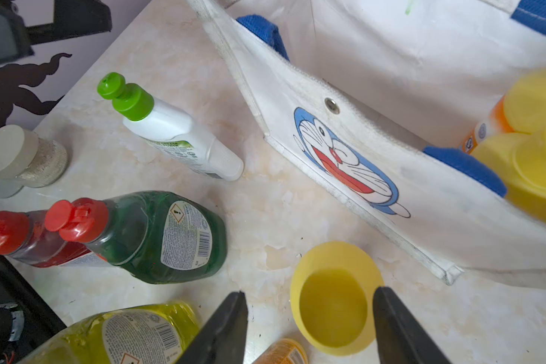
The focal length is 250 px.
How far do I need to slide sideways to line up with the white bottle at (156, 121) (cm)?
15.7cm left
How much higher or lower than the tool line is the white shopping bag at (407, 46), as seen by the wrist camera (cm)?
7.2cm up
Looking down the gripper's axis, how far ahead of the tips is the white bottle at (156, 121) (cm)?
18.0cm
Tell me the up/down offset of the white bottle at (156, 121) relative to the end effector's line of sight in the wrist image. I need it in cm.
0.9cm up
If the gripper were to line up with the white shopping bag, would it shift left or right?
right
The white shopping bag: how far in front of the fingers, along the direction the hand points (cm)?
21.1cm
